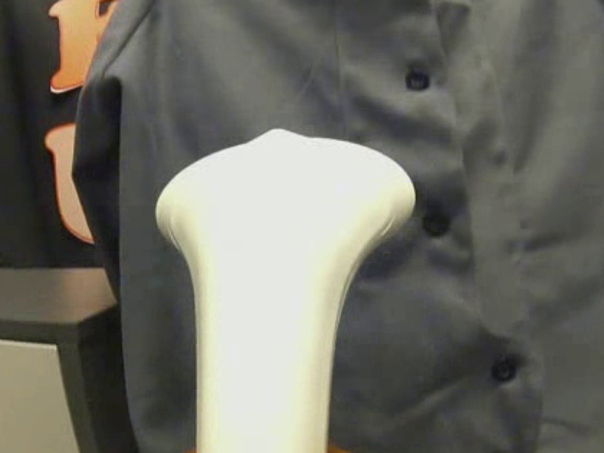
Q1. nearer the camera? the cream garment steamer at pixel [266, 370] or the dark grey button-up shirt at pixel [547, 197]
A1. The cream garment steamer is nearer the lens.

Q2. Checking: how far is point [309, 114] from my camera right now (m)?
A2. Around 0.287 meters.

Q3. From where this photo was taken, how far away is point [250, 35] (m)?
A3. Maybe 0.294 meters.

